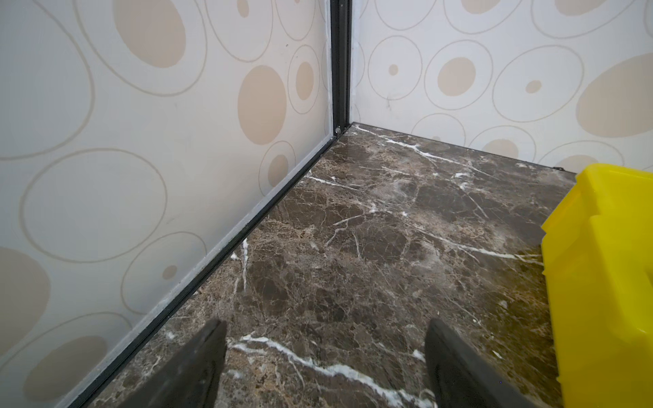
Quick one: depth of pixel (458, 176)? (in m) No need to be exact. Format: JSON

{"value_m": 0.37}

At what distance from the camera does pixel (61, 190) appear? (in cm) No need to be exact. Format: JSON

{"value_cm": 18}

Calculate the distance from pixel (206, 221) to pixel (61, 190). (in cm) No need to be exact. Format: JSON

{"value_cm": 15}

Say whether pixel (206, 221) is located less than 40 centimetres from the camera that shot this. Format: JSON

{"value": true}

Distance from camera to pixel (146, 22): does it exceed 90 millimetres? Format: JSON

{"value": true}

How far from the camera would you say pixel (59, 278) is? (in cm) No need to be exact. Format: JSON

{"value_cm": 20}

